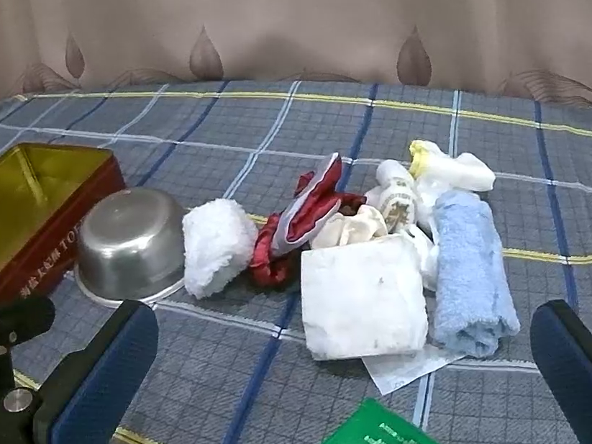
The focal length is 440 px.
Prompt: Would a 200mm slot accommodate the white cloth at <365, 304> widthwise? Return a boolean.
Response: True

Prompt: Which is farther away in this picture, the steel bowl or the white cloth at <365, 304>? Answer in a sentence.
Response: Between the steel bowl and the white cloth at <365, 304>, the one lying at greater depth is the steel bowl.

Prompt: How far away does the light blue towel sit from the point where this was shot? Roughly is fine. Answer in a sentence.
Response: From the look of it, the light blue towel is 242mm from the camera.

